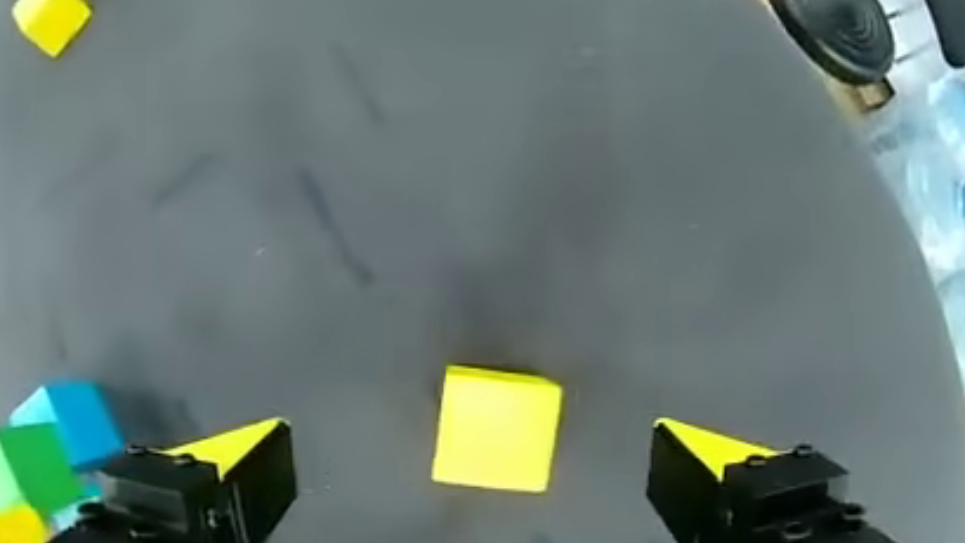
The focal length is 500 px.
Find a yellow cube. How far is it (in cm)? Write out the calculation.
Pixel: (499, 421)
Endpoints: (440, 423), (555, 438)
Size in pixels = √((555 − 440)² + (438 − 423)²) = 116 px
True size ≈ 3.1 cm
Depth = focal length × true size ÷ size in pixels = 500 × 3.1 ÷ 116 = 13.4 cm
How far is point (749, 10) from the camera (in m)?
0.189
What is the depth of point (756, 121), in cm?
17.9
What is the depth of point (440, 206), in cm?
16.5
